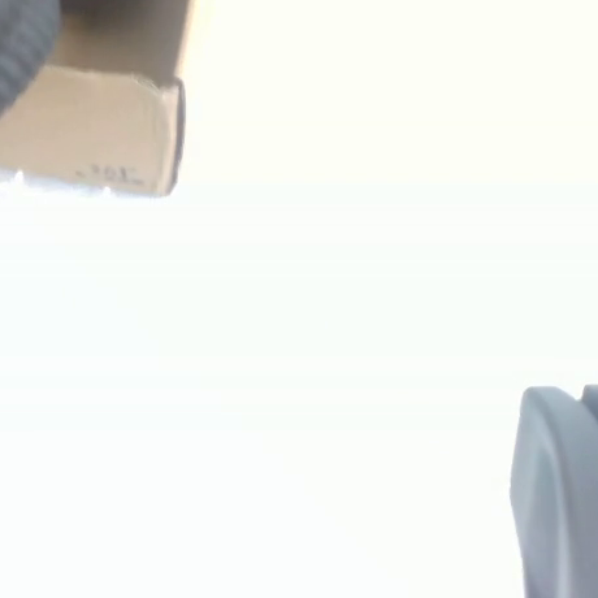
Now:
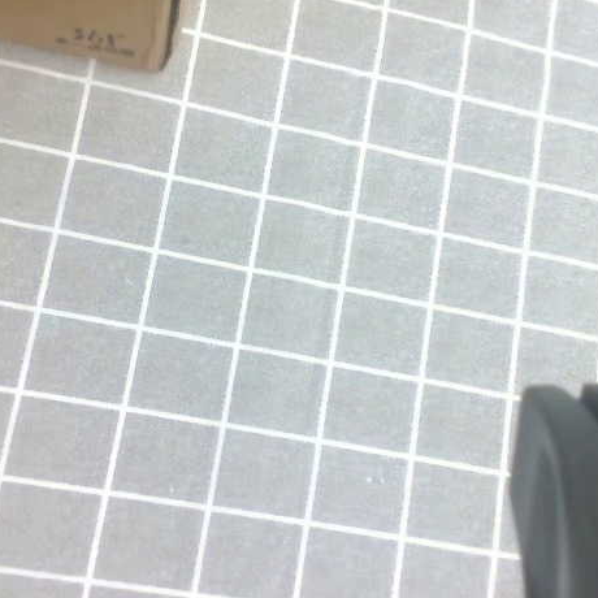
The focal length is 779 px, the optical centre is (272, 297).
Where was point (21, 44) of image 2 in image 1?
[44, 176]
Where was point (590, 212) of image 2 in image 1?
[563, 310]
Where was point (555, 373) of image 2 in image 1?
hidden
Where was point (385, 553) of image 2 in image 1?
out of view
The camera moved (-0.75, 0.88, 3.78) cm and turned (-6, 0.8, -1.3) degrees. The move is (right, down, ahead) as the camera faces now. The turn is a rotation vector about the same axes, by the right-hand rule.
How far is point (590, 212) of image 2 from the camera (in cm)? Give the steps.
Match in image 1: (563, 310)
Lens distortion: small
With the camera's turn undone = (563, 310) rotated by (6, -0.8, 1.3) degrees = (552, 235)
Parallax in x = 552 − 590 = -38 px
Pixels from centre = 552 − 272 = 280 px
Depth = (focal length × move right − pixels from centre × move ahead) ÷ parallax = (779 × (-0.75) − 280 × 3.78) ÷ (-38) = (-584.25 − 1058.4) ÷ (-38) = -1642.65 ÷ (-38) = 43.2 cm
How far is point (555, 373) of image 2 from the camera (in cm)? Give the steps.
Match in image 1: hidden, so can't triangulate
Depth ≈ 41.3 cm
